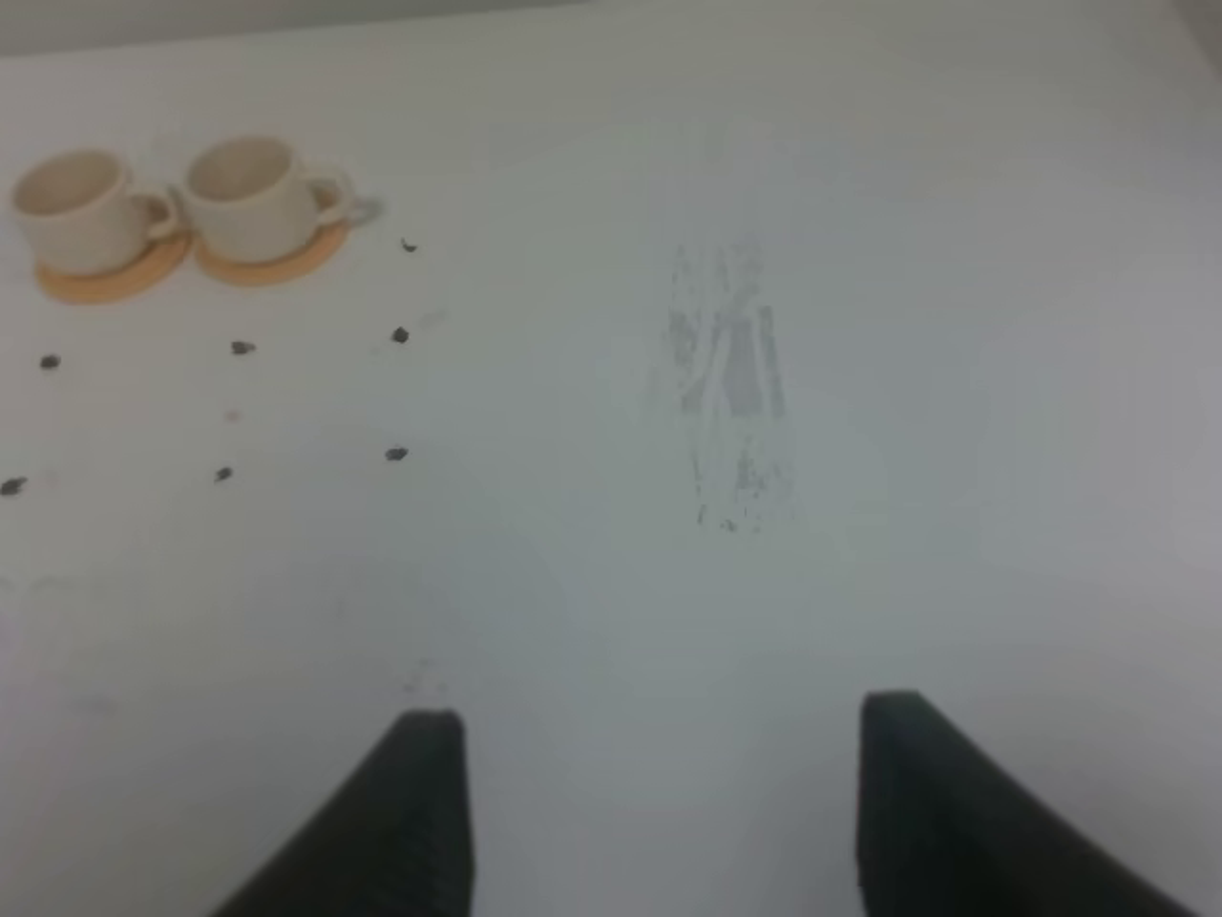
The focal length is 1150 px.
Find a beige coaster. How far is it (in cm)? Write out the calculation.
Location: (155, 266)
Edges: (43, 290), (183, 260)
Size in the image = √((183 - 43)² + (290 - 260)²) = 143 px
Physical size ≈ 6.6 cm
Depth = focal length · physical size / size in the image = 1150 · 6.6 / 143 = 53.1 cm
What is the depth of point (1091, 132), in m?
0.573
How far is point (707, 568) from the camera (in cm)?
42.2
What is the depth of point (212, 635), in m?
0.422
